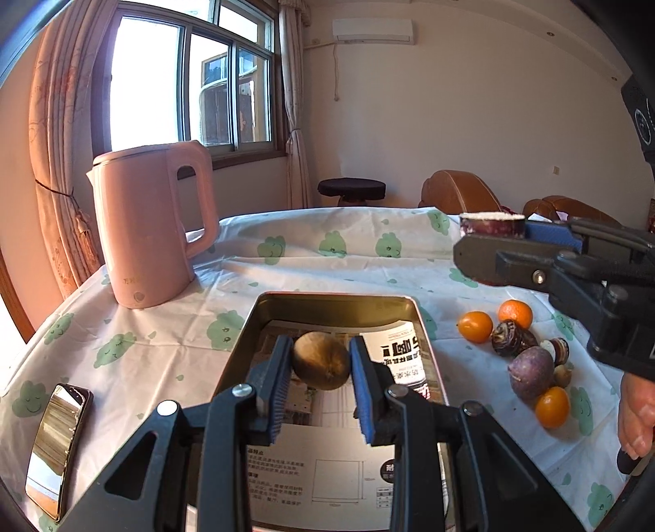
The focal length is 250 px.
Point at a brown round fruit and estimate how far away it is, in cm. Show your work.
Position in the image: (319, 361)
Edge pixels: (316, 388), (326, 333)
Apparent span = sqrt((326 - 316)^2 + (388 - 333)^2) = 56 px
Real span ≈ 2.5 cm
Distance from the camera = focal length * real span / apparent span = 250 * 2.5 / 56 = 11.2 cm
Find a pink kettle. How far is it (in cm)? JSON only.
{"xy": [146, 250], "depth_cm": 26.8}
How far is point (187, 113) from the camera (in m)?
1.03
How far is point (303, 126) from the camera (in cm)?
213.5
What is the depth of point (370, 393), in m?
0.08
